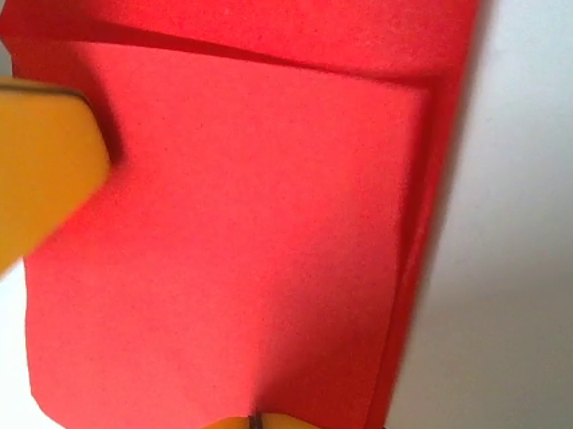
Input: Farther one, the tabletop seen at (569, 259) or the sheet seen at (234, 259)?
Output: The sheet
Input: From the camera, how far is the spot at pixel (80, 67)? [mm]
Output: About 98 mm
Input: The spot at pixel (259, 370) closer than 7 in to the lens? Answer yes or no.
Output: Yes
